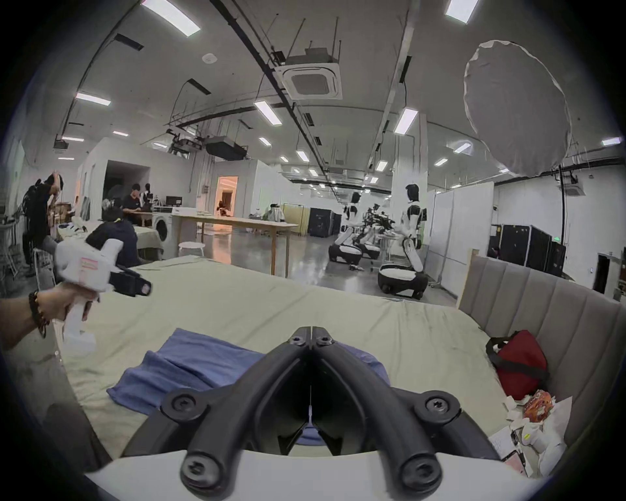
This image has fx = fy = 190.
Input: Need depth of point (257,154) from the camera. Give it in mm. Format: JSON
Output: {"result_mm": 8072}
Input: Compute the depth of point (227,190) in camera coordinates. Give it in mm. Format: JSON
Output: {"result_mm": 7387}
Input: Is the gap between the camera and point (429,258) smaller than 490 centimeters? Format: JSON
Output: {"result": true}
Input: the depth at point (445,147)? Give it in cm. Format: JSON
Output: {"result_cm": 559.0}
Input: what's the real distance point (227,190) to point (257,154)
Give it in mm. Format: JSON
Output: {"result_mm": 2464}
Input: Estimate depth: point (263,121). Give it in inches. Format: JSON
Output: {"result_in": 263.1}
